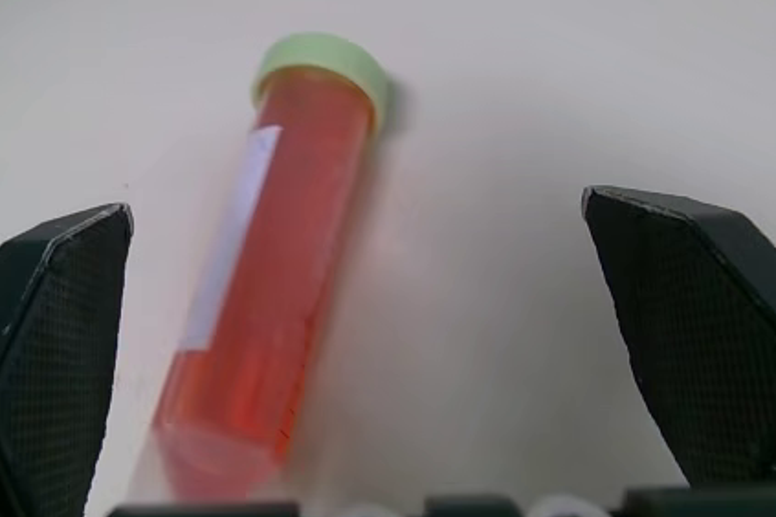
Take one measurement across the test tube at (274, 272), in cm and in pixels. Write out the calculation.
Physical span ~ 2.8 cm
Edge pixels: (211, 254), (329, 289)
Apparent span = sqrt((329 - 211)**2 + (289 - 254)**2) = 123 px
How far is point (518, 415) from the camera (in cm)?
14.9
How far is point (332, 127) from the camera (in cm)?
17.5
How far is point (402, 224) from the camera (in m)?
0.179
